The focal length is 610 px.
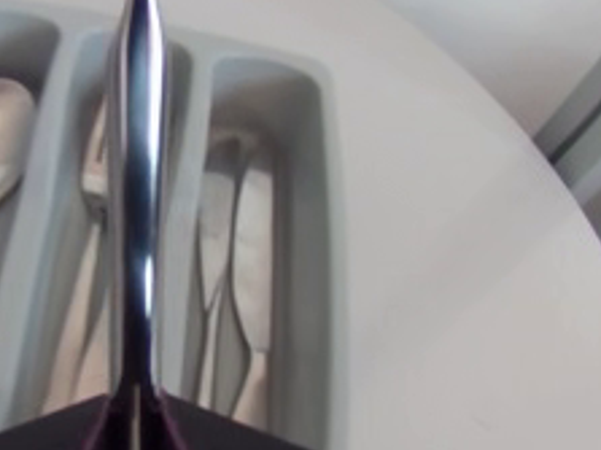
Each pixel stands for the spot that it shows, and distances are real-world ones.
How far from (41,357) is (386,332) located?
17.3cm

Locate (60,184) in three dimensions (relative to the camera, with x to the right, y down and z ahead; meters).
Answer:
(-0.112, -0.020, 0.272)

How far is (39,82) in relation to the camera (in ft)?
0.933

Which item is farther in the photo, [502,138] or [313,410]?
[502,138]

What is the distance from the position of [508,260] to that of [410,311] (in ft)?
0.306

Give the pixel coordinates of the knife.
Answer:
(136, 92)

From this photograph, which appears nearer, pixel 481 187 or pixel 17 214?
pixel 17 214

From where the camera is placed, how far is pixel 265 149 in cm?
33.7

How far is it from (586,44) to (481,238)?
42.9 centimetres

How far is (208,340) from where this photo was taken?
0.267 meters

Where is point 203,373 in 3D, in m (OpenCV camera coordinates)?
(-0.041, 0.064, 0.257)

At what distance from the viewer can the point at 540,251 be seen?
0.397m

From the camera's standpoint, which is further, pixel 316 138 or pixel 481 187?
pixel 481 187

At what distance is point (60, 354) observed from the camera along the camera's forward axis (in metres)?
0.237

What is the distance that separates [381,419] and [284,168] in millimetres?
138

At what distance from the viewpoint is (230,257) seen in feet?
0.974

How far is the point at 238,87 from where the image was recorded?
0.312 m

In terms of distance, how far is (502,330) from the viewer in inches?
13.68
